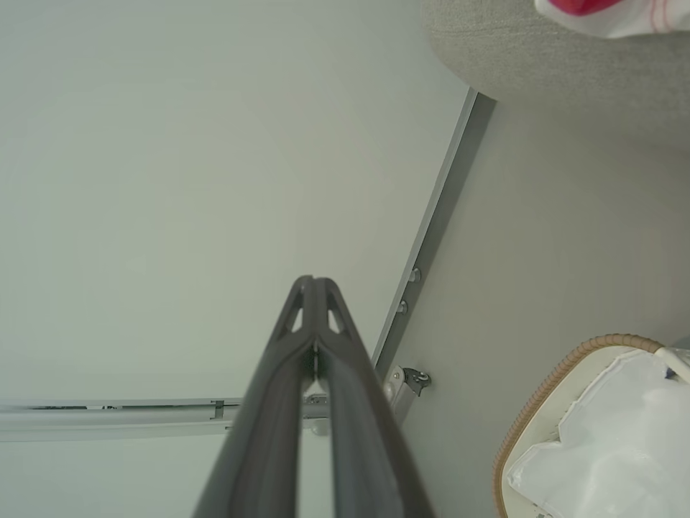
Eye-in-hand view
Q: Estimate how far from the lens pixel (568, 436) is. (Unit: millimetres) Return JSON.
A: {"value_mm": 433}
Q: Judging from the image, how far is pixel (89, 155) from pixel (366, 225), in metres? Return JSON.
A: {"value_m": 0.536}
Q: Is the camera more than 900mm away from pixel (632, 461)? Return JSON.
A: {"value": false}
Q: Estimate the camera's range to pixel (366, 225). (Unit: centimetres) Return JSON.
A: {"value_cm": 77.2}
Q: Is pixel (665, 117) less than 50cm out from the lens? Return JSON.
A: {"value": true}
